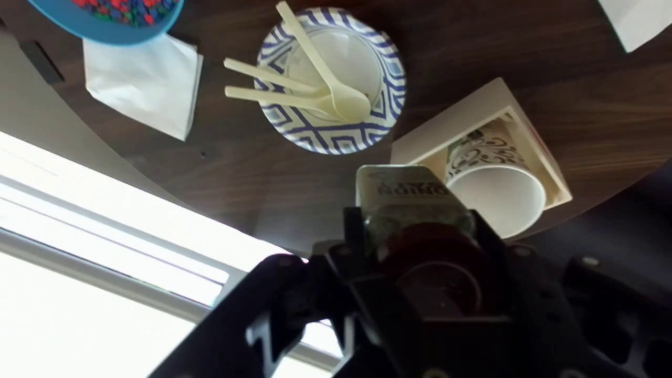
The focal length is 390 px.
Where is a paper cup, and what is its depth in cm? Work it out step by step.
Position in the image: (491, 180)
Endpoints: (463, 138), (524, 230)
Span in the image = sqrt((524 - 463)^2 + (230 - 138)^2) = 110 px
True span: about 9.9 cm
Distance from the camera = focal length * true span / span in the image = 390 * 9.9 / 110 = 35.1 cm
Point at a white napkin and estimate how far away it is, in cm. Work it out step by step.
Position in the image: (143, 76)
Endpoints: (83, 50), (196, 96)
Span in the image = sqrt((196 - 83)^2 + (96 - 50)^2) = 122 px
True span: about 13.2 cm
Distance from the camera = focal length * true span / span in the image = 390 * 13.2 / 122 = 42.2 cm
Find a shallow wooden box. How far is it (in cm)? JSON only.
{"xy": [491, 105], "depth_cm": 35.2}
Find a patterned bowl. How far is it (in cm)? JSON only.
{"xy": [358, 50], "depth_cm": 37.2}
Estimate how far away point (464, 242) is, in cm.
12.1
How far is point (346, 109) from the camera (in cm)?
40.6
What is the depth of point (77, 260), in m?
0.903
